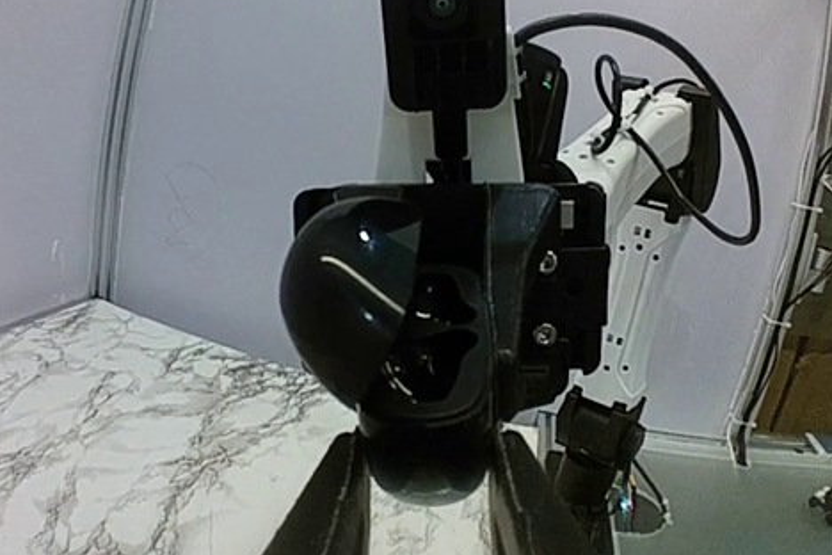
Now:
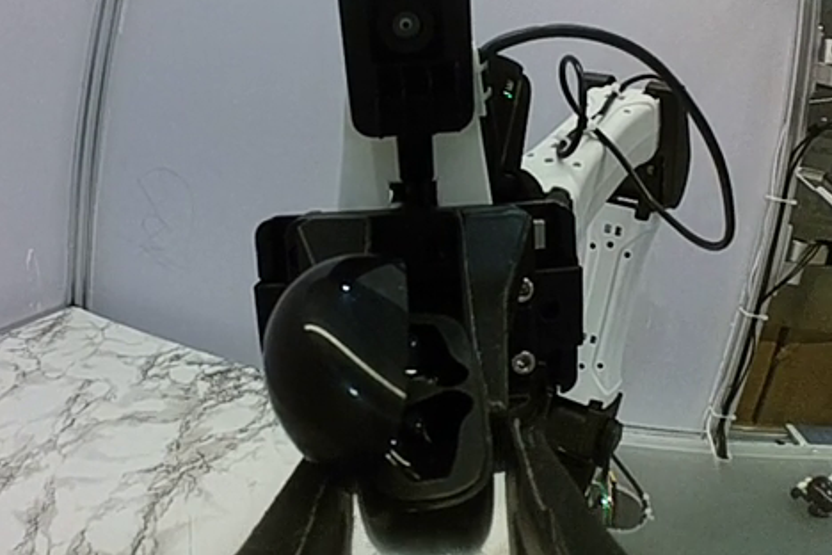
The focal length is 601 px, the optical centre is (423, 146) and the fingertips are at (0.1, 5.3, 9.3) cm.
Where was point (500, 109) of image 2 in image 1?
[536, 98]
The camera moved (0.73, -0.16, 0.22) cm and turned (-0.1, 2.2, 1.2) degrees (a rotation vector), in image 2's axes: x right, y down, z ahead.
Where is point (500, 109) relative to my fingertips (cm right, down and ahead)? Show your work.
In image 1: (536, 98)
Lens distortion: too large to triangulate
Depth: about 25.7 cm
Right of the camera = (x - centre x) * depth / focal length = (500 - 423) * 25.7 / 601 = 3.3 cm
Down from the camera = (y - centre y) * depth / focal length = (109 - 146) * 25.7 / 601 = -1.6 cm
From the fingertips = (right, down, depth) - fingertips = (3.3, -1.6, 25.7) - (0.1, 5.3, 9.3) = (3.2, -6.9, 16.4) cm
Would closing now pinch that exact spot? no
